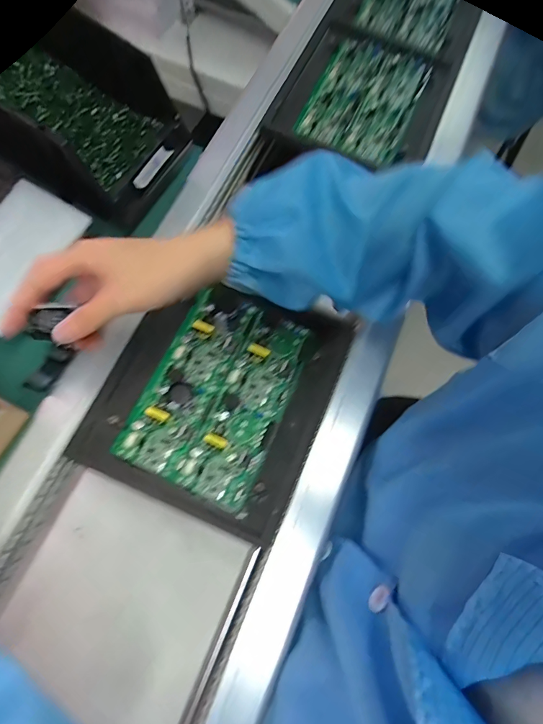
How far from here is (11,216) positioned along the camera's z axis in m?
0.417

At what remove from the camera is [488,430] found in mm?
282

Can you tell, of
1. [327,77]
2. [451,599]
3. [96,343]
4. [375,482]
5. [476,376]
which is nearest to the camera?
[451,599]

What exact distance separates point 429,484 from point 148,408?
0.280 meters

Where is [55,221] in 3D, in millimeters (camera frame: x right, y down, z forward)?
(-233, -151, 440)

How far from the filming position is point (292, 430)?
1.491 ft

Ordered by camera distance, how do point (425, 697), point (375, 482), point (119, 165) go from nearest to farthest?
point (425, 697) → point (375, 482) → point (119, 165)

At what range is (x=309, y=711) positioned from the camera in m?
0.315

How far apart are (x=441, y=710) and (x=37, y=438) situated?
0.418 metres

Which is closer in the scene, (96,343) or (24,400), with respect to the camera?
(96,343)

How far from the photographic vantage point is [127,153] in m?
0.498

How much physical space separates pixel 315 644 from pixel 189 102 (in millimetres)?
911

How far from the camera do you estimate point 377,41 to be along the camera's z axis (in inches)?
25.55

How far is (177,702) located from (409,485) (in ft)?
1.291

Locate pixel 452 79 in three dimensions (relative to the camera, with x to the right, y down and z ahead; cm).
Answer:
(26.9, -42.0, 60.9)

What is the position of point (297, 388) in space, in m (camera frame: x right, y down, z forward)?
(0.030, 0.031, 0.469)

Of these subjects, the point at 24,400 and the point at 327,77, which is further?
the point at 327,77

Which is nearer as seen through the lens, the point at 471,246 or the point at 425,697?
the point at 425,697

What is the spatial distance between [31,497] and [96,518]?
0.111 m

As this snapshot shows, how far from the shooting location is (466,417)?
12.09 inches

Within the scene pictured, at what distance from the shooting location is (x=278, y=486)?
0.429 metres

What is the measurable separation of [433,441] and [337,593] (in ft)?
0.537

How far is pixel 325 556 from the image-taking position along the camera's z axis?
42.4cm
